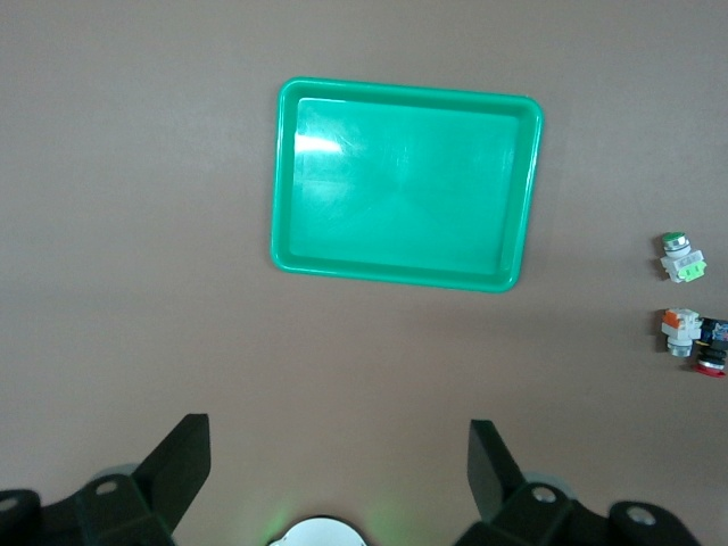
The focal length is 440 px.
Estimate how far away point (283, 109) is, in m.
0.569
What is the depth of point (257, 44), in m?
0.570
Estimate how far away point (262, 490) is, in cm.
70.4
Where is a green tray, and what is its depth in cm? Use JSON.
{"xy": [405, 182], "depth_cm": 59.7}
